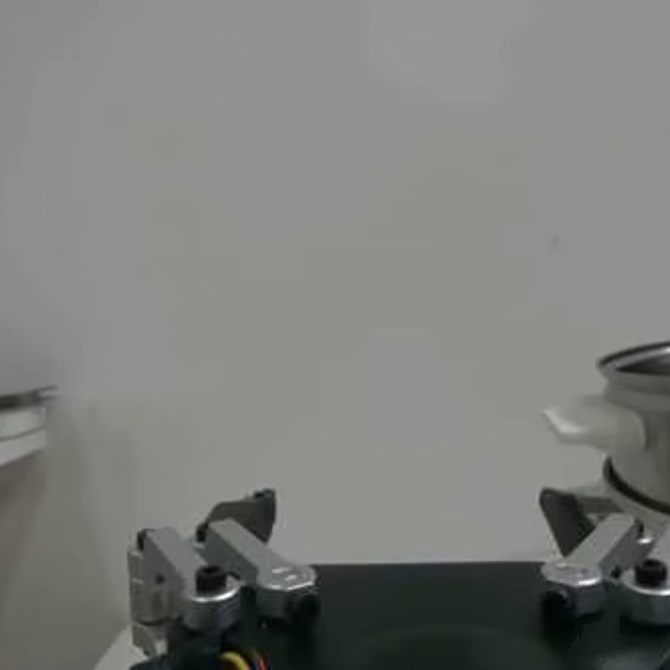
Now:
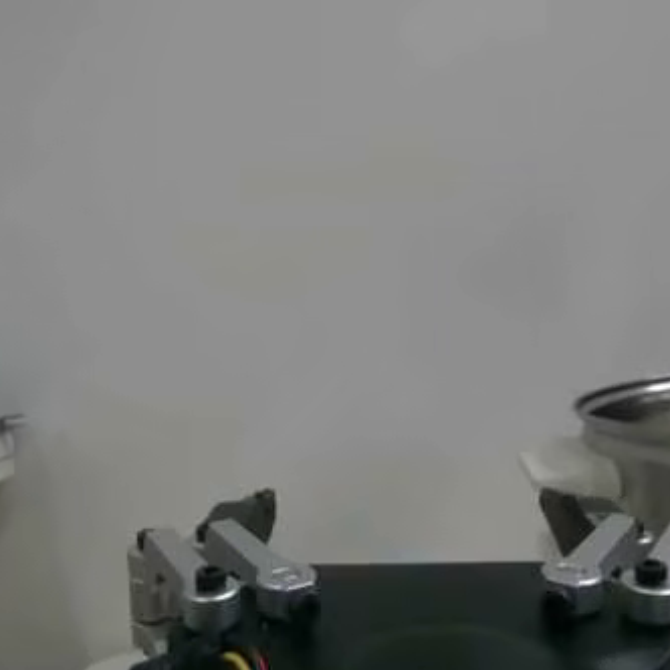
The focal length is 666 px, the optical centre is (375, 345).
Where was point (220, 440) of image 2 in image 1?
[246, 410]
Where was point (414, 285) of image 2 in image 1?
[433, 255]
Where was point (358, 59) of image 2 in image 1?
[374, 30]
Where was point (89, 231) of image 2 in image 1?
[114, 206]
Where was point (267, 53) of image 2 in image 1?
[284, 26]
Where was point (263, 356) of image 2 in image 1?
[286, 326]
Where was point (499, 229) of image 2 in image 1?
[517, 197]
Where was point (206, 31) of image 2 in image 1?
[224, 5]
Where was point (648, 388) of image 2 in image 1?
out of view
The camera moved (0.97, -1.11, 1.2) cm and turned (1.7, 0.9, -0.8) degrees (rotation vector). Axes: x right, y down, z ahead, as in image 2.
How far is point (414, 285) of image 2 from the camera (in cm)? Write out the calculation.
Same point in image 1: (433, 255)
Lens distortion: small
Without the rotation = (433, 255) rotated by (-1.7, -0.9, 0.8) degrees = (423, 276)
Disparity in x = 423 - 414 = 9 px, too small to triangulate
Depth ~ 64.5 cm
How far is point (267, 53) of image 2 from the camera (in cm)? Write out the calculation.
Same point in image 1: (284, 26)
Lens distortion: small
Without the rotation = (284, 26) rotated by (-1.7, -0.9, 0.8) degrees = (279, 48)
Disparity in x = 279 - 267 = 12 px
Pixels from centre = 279 - 375 = -96 px
Depth = (focal length * move right - pixels from centre * move ahead) / disparity = (666 * 0.97 - (-96) * 1.2) / 12 = (646.02 - (-115.2)) / 12 = 761.22 / 12 = 63.4 cm
